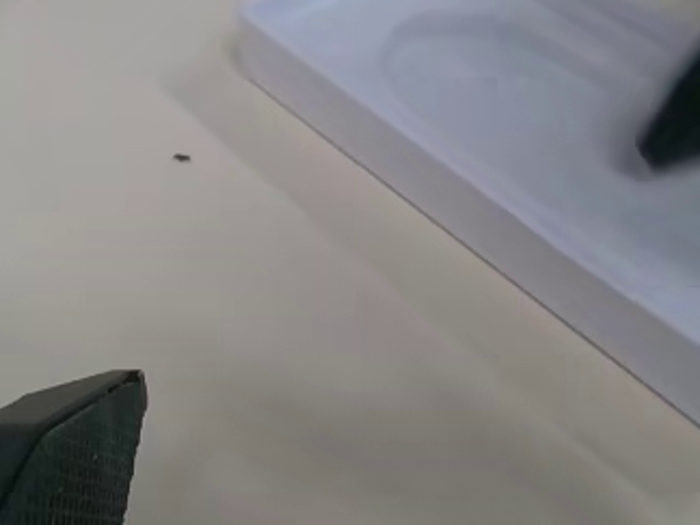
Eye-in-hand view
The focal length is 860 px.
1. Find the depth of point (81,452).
8.2 cm
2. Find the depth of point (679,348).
17.7 cm
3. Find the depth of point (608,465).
16.8 cm
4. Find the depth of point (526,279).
19.8 cm
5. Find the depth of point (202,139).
22.2 cm
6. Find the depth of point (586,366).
18.4 cm
